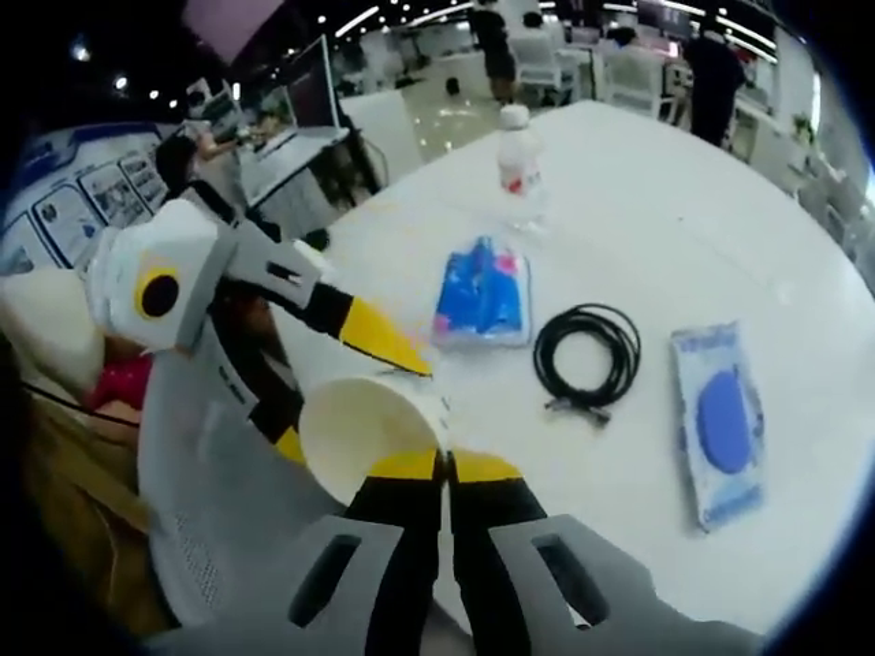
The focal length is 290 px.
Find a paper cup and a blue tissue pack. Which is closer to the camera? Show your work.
Paper cup: at (365, 420), depth: about 11.8 cm
Blue tissue pack: at (484, 304), depth: about 29.6 cm
Comparison: 11.8 < 29.6
Closer: paper cup
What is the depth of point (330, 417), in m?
0.120
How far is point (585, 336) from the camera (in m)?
0.278
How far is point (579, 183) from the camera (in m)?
0.427
